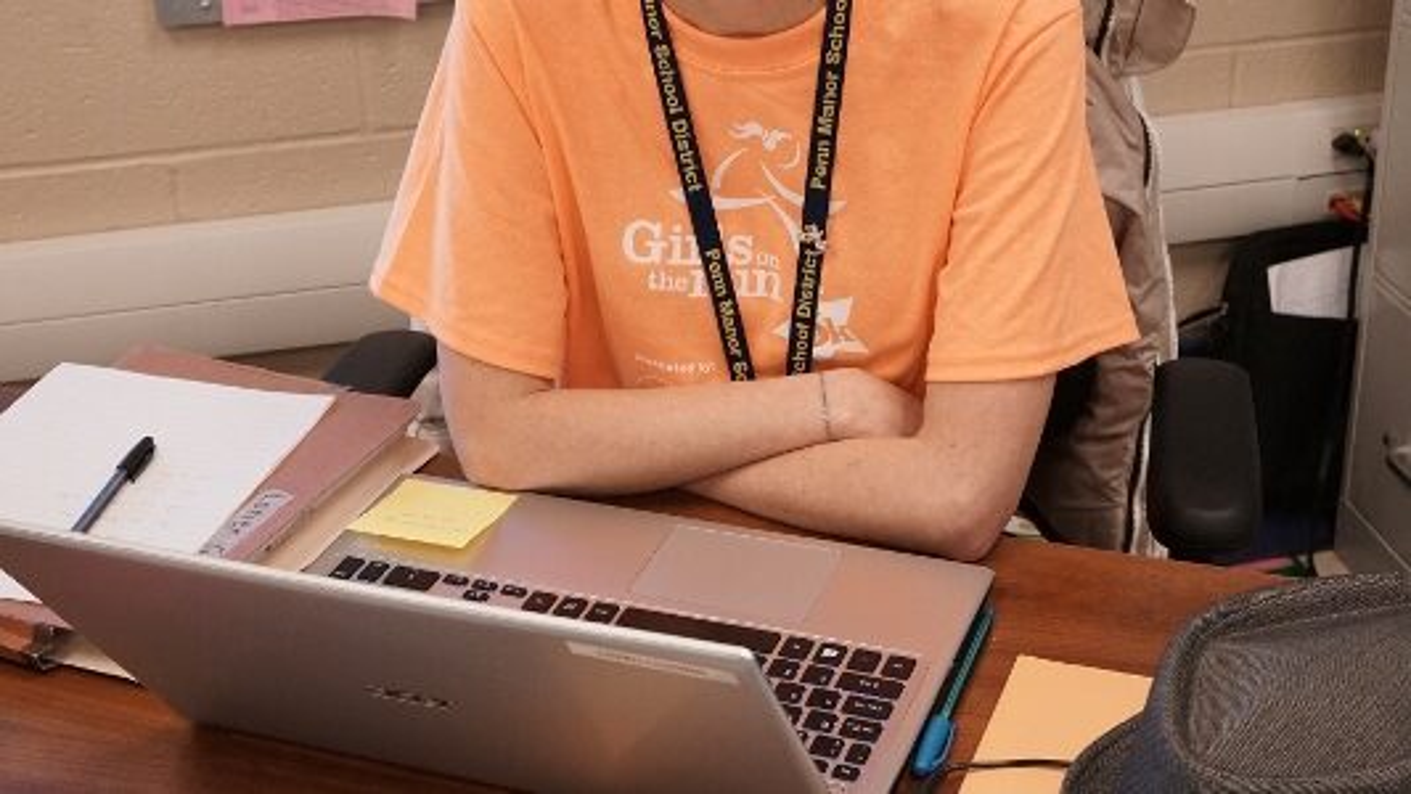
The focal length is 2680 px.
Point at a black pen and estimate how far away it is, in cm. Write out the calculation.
Location: (117, 483)
Edge pixels: (75, 530), (152, 440)
Size in the image = √((152 − 75)² + (530 − 440)²) = 118 px
Real size ≈ 7.0 cm
Distance = focal length × real size ÷ size in the image = 2680 × 7.0 ÷ 118 = 159.0 cm
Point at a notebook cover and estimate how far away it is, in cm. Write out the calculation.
Location: (308, 456)
Edge pixels: (115, 363), (353, 472)
Size in the image = √((353 − 115)² + (472 − 363)²) = 262 px
Real size ≈ 15.6 cm
Distance = focal length × real size ÷ size in the image = 2680 × 15.6 ÷ 262 = 159.6 cm
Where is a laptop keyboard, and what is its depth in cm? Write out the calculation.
Location: (790, 662)
Edge pixels: (345, 557), (890, 710)
Size in the image = √((890 − 345)² + (710 − 557)²) = 566 px
Real size ≈ 29.7 cm
Distance = focal length × real size ÷ size in the image = 2680 × 29.7 ÷ 566 = 140.6 cm
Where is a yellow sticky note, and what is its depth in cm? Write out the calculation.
Location: (435, 512)
Edge pixels: (350, 525), (512, 504)
Size in the image = √((512 − 350)² + (525 − 504)²) = 163 px
Real size ≈ 9.6 cm
Distance = focal length × real size ÷ size in the image = 2680 × 9.6 ÷ 163 = 157.8 cm
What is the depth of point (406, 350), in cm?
183.1
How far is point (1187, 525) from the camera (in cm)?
162.2
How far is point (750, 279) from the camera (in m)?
1.69
